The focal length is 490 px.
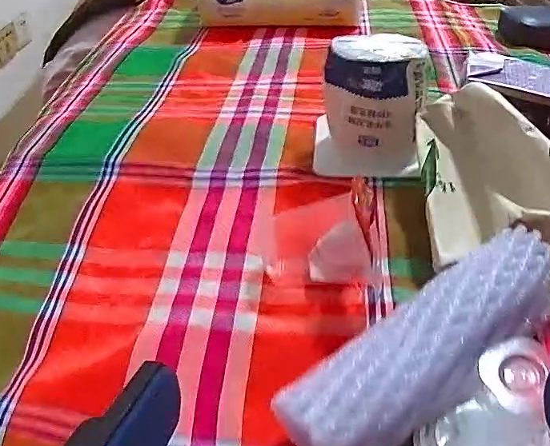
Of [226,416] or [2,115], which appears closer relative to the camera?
[226,416]

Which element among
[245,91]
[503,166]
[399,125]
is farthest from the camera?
[245,91]

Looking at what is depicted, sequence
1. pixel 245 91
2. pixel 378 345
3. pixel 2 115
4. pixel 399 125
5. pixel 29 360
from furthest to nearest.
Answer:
pixel 2 115 → pixel 245 91 → pixel 399 125 → pixel 29 360 → pixel 378 345

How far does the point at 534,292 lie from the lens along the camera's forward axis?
0.502ft

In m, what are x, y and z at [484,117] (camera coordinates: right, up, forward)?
(0.094, 0.049, 0.205)

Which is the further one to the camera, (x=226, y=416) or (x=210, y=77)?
(x=210, y=77)

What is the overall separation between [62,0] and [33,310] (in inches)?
58.16

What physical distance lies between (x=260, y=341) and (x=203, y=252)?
51 millimetres

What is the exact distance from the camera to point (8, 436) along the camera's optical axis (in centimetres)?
14.6

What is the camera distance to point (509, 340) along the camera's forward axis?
5.92 inches

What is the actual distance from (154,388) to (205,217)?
127 millimetres

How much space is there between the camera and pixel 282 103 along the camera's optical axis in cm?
29.6

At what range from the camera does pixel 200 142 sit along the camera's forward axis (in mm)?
268

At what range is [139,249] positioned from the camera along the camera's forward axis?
0.212 m

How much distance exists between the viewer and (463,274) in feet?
0.508

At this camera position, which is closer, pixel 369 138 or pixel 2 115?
pixel 369 138

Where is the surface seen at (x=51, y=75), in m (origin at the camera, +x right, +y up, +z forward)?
(-0.281, 0.178, 0.545)

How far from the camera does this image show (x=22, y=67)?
1.213m

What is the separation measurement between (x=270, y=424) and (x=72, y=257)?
0.388 feet

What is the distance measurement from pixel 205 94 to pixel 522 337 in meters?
0.239

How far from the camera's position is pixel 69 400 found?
0.519ft

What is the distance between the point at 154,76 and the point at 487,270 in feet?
0.883

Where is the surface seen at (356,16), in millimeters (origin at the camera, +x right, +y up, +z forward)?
(62, 171, 377)
